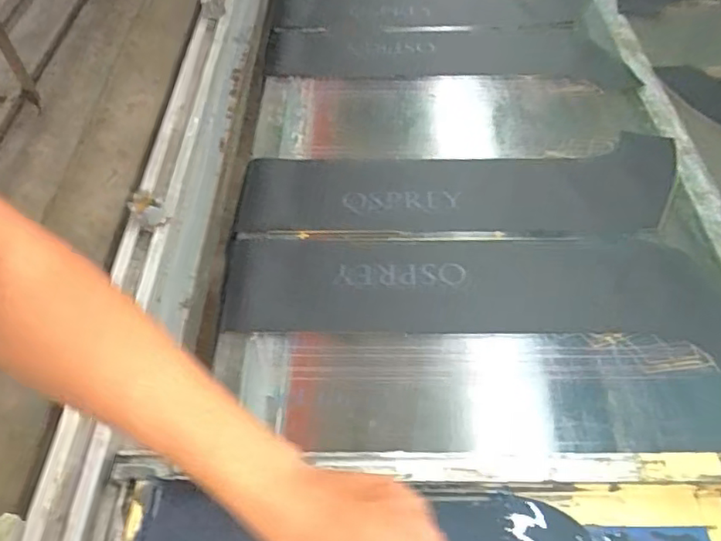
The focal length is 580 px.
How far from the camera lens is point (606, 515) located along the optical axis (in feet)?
1.659

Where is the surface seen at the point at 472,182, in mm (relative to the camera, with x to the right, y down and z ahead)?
(146, -115, 756)

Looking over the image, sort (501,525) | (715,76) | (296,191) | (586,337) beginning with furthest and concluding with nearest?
(715,76) → (296,191) → (586,337) → (501,525)

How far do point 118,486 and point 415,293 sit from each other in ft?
1.188

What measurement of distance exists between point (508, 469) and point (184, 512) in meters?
0.281

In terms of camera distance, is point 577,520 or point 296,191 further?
point 296,191

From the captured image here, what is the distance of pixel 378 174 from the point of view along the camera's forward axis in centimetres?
77.4

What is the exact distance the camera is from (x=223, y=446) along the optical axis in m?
0.360

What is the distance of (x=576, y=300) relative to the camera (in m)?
0.637

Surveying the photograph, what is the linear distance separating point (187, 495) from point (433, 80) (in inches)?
26.71

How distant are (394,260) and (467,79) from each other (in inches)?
15.43

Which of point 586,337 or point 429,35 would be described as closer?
point 586,337

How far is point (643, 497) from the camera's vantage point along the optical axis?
512 millimetres

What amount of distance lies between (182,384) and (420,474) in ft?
0.806

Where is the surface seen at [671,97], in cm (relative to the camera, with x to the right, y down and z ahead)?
(44.0, -24.5, 82.1)

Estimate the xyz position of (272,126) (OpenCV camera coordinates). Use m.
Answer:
(-0.124, -0.203, 0.817)

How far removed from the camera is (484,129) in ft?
2.641

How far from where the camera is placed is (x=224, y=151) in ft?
2.740

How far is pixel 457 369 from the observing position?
1.938 feet

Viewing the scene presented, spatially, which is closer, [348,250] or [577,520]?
[577,520]

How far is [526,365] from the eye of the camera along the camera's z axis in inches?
23.30

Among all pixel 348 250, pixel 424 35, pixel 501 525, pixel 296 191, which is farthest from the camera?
pixel 424 35

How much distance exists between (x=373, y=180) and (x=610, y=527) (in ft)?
1.562
